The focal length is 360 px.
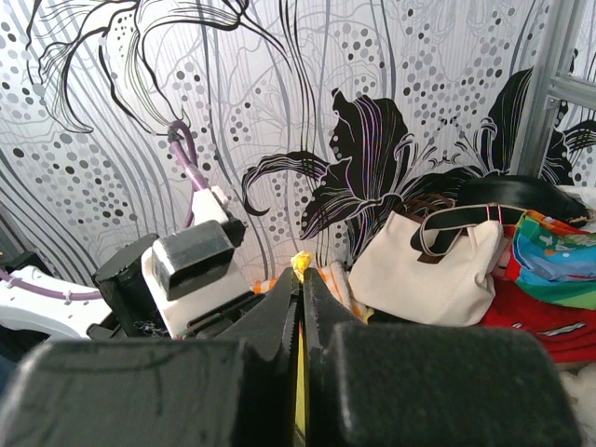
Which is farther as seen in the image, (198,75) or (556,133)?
(556,133)

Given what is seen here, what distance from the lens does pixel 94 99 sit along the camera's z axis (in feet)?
1.86

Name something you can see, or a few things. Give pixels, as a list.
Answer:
- trash bag [300,264]

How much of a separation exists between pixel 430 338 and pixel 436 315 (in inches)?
25.47

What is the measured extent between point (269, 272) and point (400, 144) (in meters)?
0.41

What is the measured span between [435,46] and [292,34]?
0.25m

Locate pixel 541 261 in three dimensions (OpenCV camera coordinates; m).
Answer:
(0.403, 0.054, 0.595)

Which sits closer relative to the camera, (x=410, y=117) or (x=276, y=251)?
(x=410, y=117)

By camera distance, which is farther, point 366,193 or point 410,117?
point 366,193

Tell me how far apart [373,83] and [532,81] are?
32.2 cm

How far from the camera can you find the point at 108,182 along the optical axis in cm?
65.3

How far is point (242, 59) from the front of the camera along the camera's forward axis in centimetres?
57.6

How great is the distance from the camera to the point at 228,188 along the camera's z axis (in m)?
0.71

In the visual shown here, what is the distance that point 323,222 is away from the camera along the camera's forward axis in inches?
31.53

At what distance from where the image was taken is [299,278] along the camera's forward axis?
0.13 meters

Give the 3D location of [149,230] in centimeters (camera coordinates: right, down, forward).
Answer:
(-30.3, 0.4, 72.8)

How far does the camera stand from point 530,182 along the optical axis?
64.2 centimetres

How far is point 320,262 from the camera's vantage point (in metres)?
0.86
